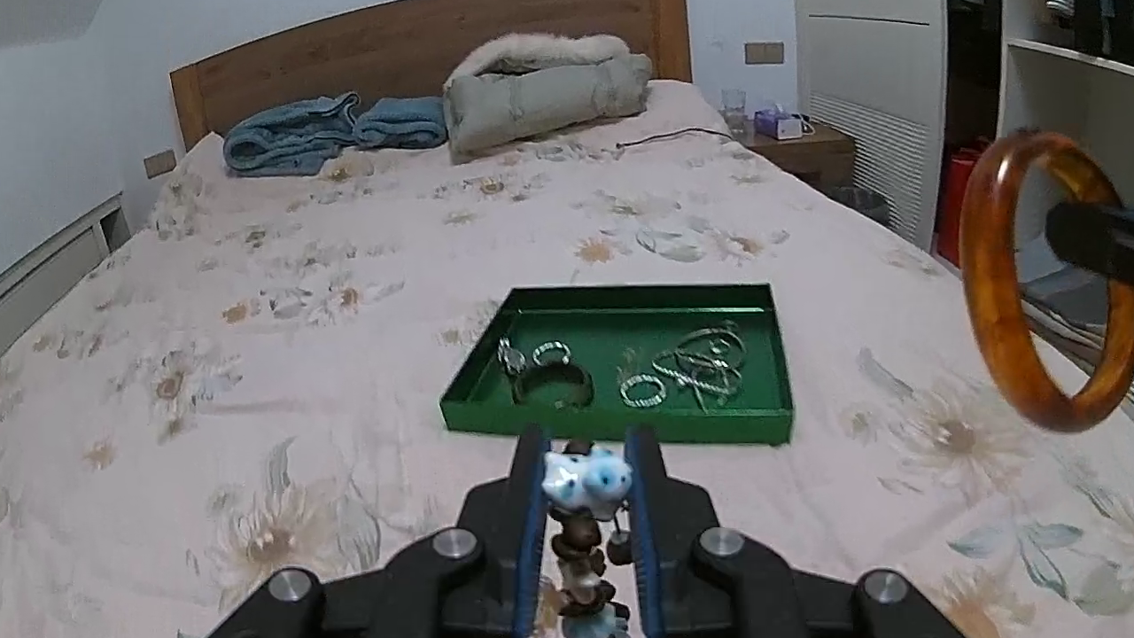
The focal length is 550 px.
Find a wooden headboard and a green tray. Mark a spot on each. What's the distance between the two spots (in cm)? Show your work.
Wooden headboard: pixel (401, 47), depth ≈ 158.2 cm
Green tray: pixel (613, 327), depth ≈ 59.5 cm
Offset across the image ≈ 106.3 cm
Depth offset = 158.2 - 59.5 = 98.7 cm
Total distance = sqrt(offset across the image^2 + depth offset^2) = sqrt(106.3^2 + 98.7^2) = 145.1 cm
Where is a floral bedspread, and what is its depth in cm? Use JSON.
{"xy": [224, 411], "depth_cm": 50.2}
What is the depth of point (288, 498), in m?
0.390
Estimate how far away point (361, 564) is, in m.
0.336
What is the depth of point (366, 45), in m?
1.556
